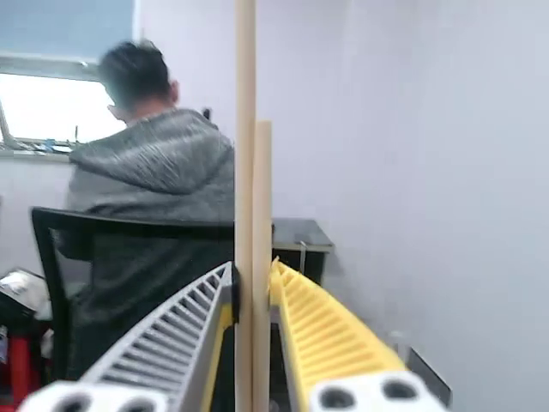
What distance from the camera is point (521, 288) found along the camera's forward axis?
2.931 feet

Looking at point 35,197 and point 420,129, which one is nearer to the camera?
point 420,129

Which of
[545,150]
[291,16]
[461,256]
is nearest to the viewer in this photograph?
[545,150]

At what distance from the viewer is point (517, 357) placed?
2.915ft

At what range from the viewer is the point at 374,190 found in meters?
1.539

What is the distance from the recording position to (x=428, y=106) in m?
1.268

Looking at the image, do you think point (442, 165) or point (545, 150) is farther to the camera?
point (442, 165)

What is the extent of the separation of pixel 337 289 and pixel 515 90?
1.003 m

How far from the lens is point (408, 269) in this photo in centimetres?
134.0

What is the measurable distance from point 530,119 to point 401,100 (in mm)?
545

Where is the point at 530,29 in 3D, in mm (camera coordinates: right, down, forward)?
(629, -406, 919)

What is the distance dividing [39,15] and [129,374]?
2.260 metres

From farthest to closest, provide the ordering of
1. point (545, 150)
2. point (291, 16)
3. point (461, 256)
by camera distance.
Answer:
1. point (291, 16)
2. point (461, 256)
3. point (545, 150)

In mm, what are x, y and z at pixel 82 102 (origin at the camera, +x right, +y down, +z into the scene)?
(-889, -481, 1911)

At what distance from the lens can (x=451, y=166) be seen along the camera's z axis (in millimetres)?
1152

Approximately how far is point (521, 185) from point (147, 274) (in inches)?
33.64

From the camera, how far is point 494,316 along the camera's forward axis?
96.5 centimetres

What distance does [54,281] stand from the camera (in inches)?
30.58

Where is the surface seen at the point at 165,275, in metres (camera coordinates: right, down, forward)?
(-0.183, 0.135, 0.715)

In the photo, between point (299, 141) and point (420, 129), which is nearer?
point (420, 129)

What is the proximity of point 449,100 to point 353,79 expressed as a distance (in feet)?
1.829

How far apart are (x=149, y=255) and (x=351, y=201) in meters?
1.101

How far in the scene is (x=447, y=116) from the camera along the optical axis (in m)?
1.179
